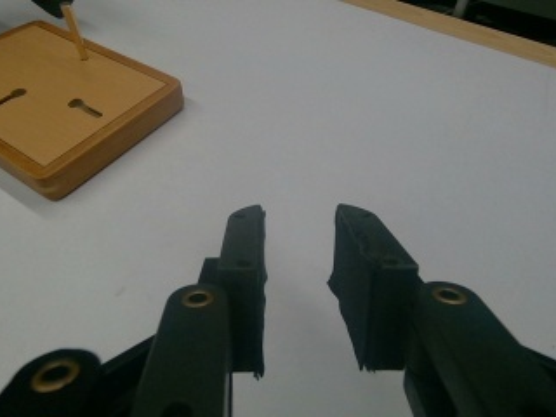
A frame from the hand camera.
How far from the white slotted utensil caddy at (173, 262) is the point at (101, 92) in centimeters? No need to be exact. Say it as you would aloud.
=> Not found
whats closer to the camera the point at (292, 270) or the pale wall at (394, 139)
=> Not in this picture
Range to the point at (113, 395) in centimeters? No need to be exact. Say it as you would aloud.
=> Six centimetres
Could you estimate how far the point at (282, 296) is from the camera in centimeters? No need to be exact. Say it as you would aloud.
=> Nineteen centimetres
Point to the thin wooden peg.
=> (73, 32)
